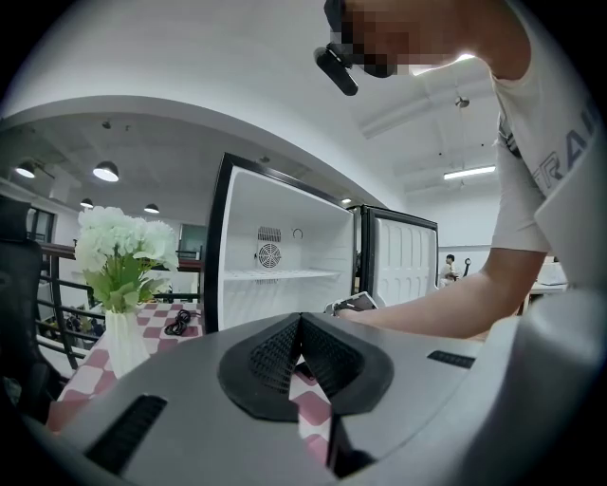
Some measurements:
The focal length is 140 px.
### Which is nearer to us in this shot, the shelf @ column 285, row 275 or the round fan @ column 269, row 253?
The shelf.

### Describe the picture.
A wide-angle view from a gripper shows a person reaching toward an open, empty-looking mini fridge on a checkered tablecloth, with a vase of white flowers nearby.

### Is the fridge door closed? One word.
No

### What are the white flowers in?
The white flowers are in a white vase.

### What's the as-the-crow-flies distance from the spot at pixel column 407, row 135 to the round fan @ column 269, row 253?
3.45 m.

